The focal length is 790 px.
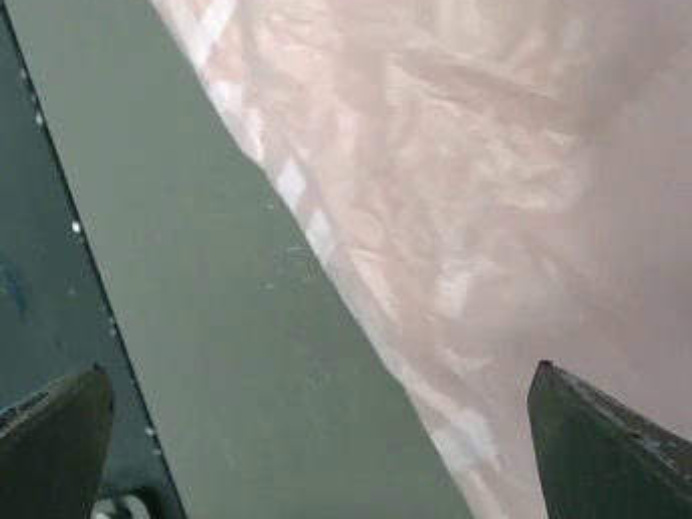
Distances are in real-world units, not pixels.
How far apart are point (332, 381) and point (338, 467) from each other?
37mm

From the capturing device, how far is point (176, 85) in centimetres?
32.0

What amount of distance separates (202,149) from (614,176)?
0.20 meters

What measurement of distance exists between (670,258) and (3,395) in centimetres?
37.2

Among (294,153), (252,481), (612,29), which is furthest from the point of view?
(252,481)

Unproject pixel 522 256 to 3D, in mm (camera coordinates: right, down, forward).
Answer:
(38, -1, 170)

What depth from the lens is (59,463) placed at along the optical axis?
4.79 inches

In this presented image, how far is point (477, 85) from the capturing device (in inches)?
6.45

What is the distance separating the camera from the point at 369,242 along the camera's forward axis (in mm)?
196

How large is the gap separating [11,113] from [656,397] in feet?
1.06

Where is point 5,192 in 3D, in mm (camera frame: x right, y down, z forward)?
(-169, -33, 389)

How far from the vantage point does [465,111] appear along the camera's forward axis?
0.543 ft

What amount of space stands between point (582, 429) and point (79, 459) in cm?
8.3

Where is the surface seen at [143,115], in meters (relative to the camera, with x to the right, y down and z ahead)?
(-0.085, -0.060, 0.333)

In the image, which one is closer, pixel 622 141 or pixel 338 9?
pixel 622 141

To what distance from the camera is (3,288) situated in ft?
1.33

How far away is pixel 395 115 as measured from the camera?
7.13 inches

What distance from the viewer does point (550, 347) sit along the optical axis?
0.568 ft

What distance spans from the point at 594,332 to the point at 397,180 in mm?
56

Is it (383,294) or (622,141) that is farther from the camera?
(383,294)

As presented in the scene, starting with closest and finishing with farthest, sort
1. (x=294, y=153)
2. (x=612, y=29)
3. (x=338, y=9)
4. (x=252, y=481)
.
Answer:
(x=612, y=29)
(x=338, y=9)
(x=294, y=153)
(x=252, y=481)

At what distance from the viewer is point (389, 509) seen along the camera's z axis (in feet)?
1.00
